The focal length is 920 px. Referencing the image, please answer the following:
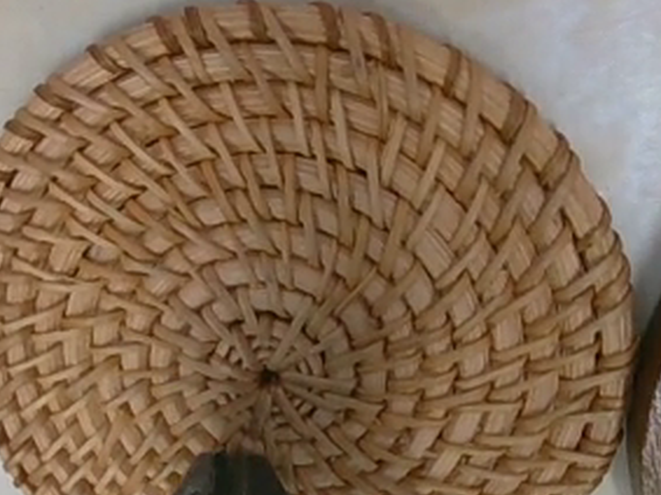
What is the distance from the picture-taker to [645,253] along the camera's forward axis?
0.138 meters

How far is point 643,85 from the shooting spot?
13.1cm

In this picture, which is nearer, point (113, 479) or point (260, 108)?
point (260, 108)

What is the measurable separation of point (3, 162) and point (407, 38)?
2.44 inches

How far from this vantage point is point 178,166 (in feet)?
0.429

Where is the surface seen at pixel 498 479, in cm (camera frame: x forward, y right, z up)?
(13.9, 2.5, -3.5)

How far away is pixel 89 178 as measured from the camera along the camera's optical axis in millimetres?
134

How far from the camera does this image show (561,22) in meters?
0.130

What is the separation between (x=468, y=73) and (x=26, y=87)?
0.067 metres

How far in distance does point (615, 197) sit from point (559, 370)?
0.026 metres

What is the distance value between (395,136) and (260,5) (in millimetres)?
26

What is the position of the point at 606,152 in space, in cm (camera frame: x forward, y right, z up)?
(13.4, 3.9, 1.3)

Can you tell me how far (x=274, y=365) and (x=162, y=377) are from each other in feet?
0.061

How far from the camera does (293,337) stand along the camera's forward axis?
0.135 m

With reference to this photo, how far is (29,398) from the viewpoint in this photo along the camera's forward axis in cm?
14.6

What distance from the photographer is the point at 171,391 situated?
142 mm

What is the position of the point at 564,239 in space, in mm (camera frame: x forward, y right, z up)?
(127, 31, 1)

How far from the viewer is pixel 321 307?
13.3 cm

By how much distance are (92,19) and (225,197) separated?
0.034 metres
